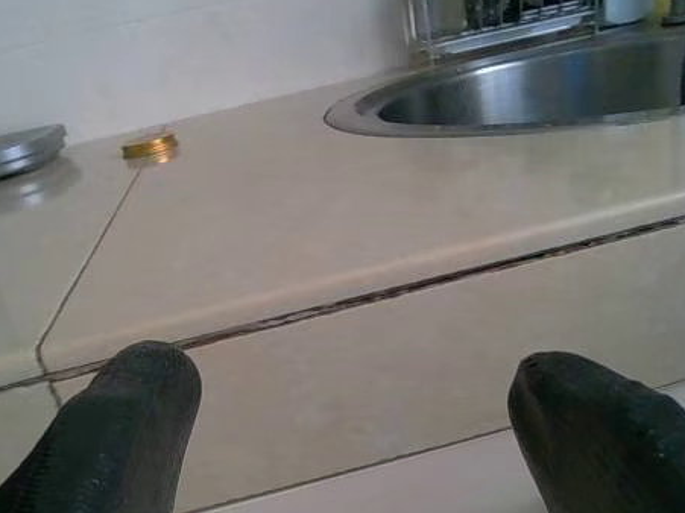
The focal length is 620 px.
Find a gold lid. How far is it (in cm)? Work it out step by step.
Position in the image: (157, 147)
Endpoints: (125, 159), (177, 141)
Size in pixels = √((177 − 125)² + (159 − 141)²) = 55 px
Physical size ≈ 4.9 cm
Distance from the camera = focal length × physical size / size in pixels = 620 × 4.9 / 55 = 55.2 cm
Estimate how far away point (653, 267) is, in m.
0.23
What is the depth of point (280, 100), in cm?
70.8
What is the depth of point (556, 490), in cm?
8.9
